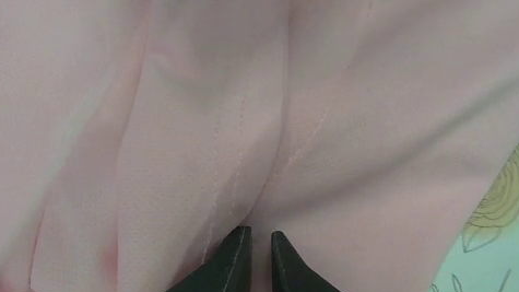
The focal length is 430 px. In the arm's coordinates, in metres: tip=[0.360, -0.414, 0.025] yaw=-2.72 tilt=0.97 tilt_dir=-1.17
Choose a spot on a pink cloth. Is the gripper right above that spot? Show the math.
Pink cloth: at (126, 104)
Spot straight below the gripper: (258, 239)
Gap right in the image ≈ -0.045 m
Gap up in the image ≈ 0.044 m
Image right, in the arm's axes = (cos(yaw), sin(yaw)) = (cos(-2.72), sin(-2.72)) = (-0.912, -0.409)
Image up, in the arm's axes = (-sin(yaw), cos(yaw)) = (0.409, -0.912)
Move = gap right × image right + gap up × image up = -0.045 × (-0.912, -0.409) + 0.044 × (0.409, -0.912) = (0.059, -0.022) m
New position = tip + move = (0.360, -0.414) + (0.059, -0.022) = (0.419, -0.436) m
Distance to move = √(0.059² + (-0.022)²) = 0.063 m
Lined up (within 0.02 m)? 0.063 ≥ 0.02, so no
